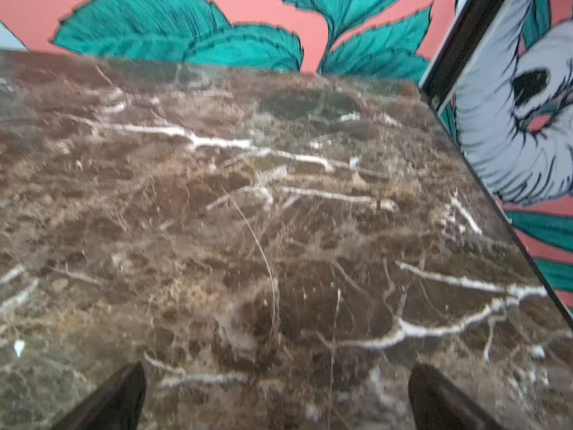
The distance from the camera to point (372, 392) is 0.155 m.
The distance from the camera to point (97, 426) is 0.066 m.
The distance from the camera to point (27, 429) is 0.122 m.
The distance from the camera to point (463, 168) is 0.288 m.
The distance from the camera to point (460, 415) is 0.068 m.
The distance from the camera to point (309, 134) is 0.289 m.
Point (281, 207) appears at a camera distance of 0.226 m.
The estimated distance from point (309, 134) to point (372, 392) is 0.223 m.
